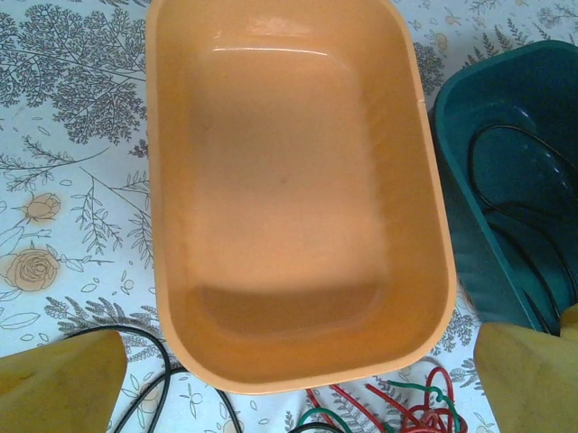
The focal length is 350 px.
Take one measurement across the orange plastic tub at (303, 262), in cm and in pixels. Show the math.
True size ≈ 16.1 cm
Edges: (152, 198), (439, 187)
Apparent size = √((439 - 152)² + (198 - 187)²) = 287 px
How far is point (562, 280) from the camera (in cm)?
28.9
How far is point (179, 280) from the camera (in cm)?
20.5
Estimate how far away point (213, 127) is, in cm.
25.2
